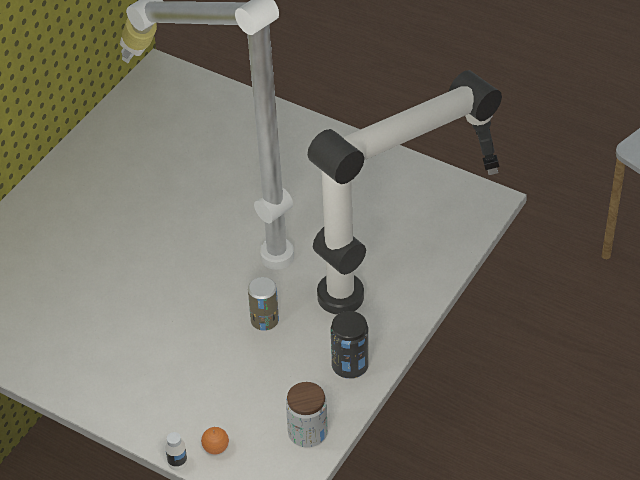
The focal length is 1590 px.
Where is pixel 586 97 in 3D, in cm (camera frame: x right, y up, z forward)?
(91.3, 48.8, 545.2)

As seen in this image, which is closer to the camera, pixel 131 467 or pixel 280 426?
pixel 280 426

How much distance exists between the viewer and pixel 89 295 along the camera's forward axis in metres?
3.779

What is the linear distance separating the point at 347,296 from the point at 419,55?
208.8 centimetres

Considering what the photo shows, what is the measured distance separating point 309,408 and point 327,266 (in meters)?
0.406

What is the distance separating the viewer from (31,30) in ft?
12.591

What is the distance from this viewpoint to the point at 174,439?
3381 millimetres

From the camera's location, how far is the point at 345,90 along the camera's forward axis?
550.7cm

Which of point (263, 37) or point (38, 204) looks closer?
point (263, 37)

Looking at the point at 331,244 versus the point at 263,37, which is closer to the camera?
the point at 263,37

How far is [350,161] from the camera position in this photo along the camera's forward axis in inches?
132.62

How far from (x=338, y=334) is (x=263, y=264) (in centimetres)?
40.7

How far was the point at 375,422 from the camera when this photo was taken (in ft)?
14.945

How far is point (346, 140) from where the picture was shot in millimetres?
3400

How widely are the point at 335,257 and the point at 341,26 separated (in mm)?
2306

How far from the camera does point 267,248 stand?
380.2cm

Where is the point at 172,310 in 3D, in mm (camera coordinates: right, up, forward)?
(-347, -166, 3740)
